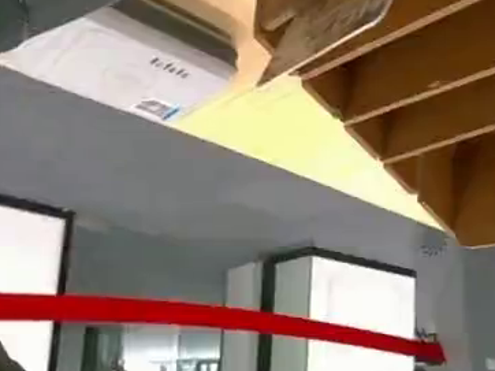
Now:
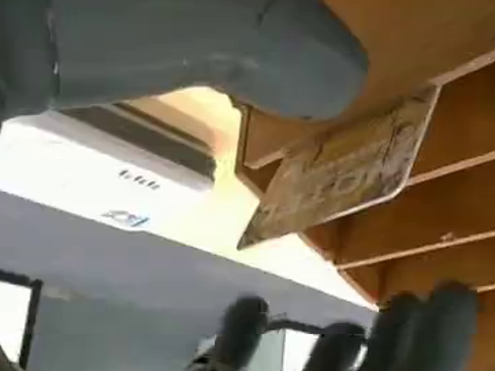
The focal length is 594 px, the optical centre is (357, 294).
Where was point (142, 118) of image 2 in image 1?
[168, 8]
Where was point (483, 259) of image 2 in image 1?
[469, 109]
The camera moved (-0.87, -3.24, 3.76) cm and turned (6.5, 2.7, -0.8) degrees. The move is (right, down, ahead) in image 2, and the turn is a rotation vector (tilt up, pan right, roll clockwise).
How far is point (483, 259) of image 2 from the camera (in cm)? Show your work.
In image 1: (469, 109)
Lens distortion: small
Without the rotation = (469, 109) rotated by (-6.5, -2.7, 0.8) degrees = (440, 183)
Shift in y = 183 − 259 = -76 px
Pixels from centre = 183 − 294 = -111 px
Depth = (focal length × move down − pixels from centre × move ahead) / shift = (594 × (-3.24) − (-111) × 3.76) / (-76) = (-1924.56 − (-417.36)) / (-76) = -1507.2 / (-76) = 19.8 cm
